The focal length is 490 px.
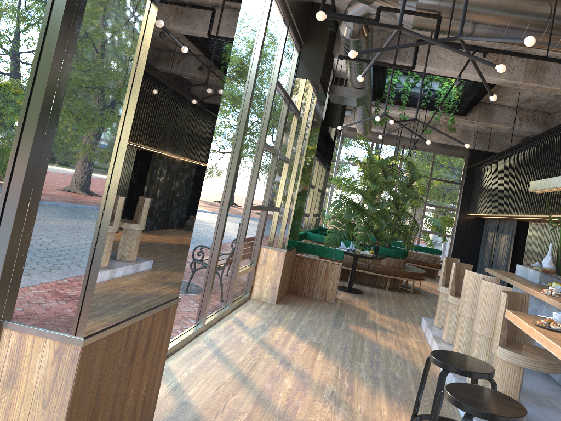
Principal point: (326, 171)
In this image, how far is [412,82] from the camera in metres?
10.9

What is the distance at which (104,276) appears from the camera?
6.97 feet

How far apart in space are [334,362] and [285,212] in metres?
2.61

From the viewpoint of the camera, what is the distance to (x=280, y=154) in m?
7.10

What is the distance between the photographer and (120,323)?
7.68 feet

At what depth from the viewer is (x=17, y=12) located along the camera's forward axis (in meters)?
1.94

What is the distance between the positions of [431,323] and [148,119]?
5.80 meters

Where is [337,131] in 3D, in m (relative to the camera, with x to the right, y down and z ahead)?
(0.25, -0.92, 11.14)

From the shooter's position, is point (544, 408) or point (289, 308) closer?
point (544, 408)

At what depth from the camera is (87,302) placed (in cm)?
206

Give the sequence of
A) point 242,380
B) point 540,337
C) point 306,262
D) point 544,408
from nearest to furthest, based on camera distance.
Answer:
point 540,337 < point 242,380 < point 544,408 < point 306,262

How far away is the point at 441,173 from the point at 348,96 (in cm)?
776

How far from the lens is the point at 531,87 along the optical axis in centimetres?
773

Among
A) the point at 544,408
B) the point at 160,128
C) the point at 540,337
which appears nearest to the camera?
the point at 160,128

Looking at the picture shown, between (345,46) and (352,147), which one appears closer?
(345,46)

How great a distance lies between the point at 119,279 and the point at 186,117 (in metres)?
0.92

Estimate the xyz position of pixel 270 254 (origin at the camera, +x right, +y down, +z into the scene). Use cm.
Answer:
(-80, 118, 699)

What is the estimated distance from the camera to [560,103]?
9893 millimetres

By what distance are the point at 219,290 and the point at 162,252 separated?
3030mm

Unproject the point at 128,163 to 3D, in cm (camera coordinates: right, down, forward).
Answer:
(-87, -4, 214)

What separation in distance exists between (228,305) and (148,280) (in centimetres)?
353

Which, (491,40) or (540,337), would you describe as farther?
(491,40)

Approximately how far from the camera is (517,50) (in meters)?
7.56
